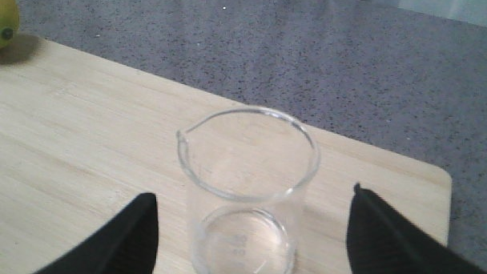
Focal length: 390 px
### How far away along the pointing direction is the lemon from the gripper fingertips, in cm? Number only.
18.5

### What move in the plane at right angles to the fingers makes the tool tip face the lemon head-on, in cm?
left by 17.1; up by 3.8

